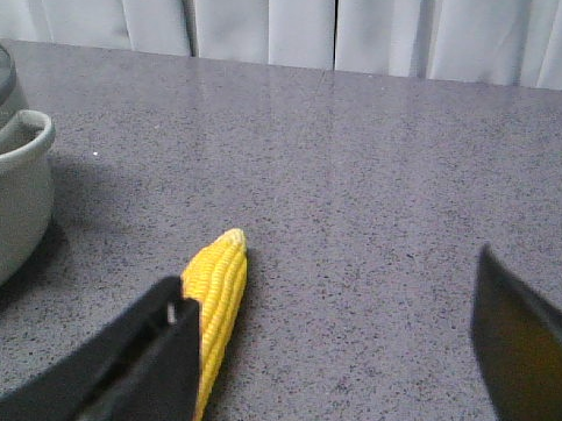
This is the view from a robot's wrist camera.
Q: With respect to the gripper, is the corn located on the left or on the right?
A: Left
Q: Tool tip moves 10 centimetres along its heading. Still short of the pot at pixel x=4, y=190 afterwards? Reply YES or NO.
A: YES
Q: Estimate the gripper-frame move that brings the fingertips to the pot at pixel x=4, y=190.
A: Left by 21 centimetres; down by 8 centimetres; forward by 24 centimetres
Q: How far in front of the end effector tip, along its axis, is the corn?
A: 22 centimetres
